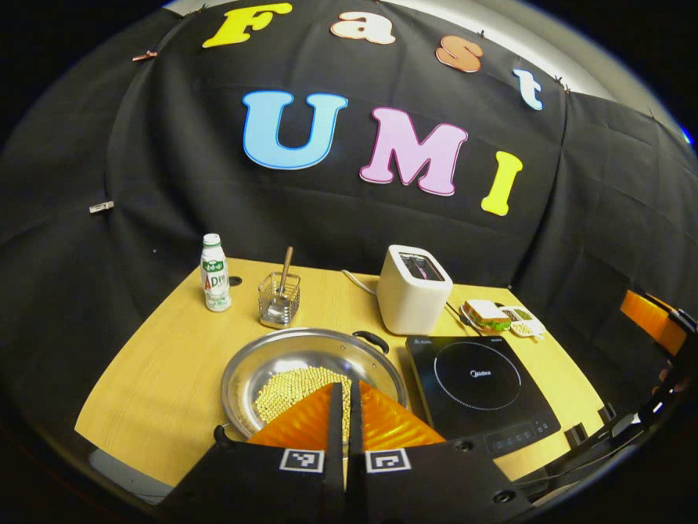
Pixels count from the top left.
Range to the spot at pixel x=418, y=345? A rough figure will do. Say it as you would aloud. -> forty-six centimetres
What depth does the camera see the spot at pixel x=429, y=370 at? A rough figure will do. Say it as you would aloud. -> thirty-nine centimetres
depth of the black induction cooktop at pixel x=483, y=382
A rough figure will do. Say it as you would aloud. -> thirty-six centimetres
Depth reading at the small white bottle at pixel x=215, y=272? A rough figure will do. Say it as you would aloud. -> fifty centimetres
